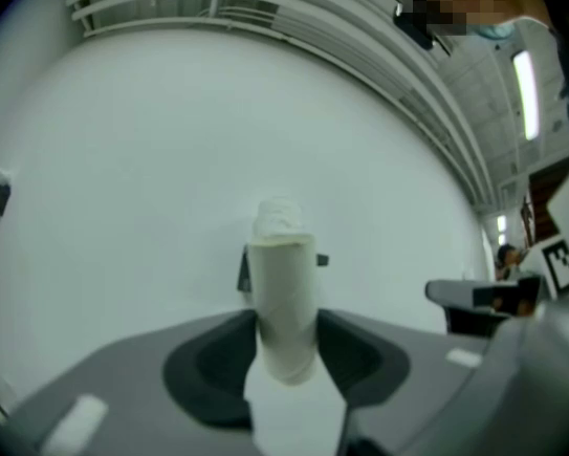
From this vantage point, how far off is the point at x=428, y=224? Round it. 28 inches
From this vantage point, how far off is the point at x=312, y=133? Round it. 21 inches
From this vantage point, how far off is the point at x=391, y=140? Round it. 32 inches
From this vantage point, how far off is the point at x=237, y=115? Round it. 17 inches
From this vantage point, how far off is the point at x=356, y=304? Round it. 16 inches
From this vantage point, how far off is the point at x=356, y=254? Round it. 18 inches
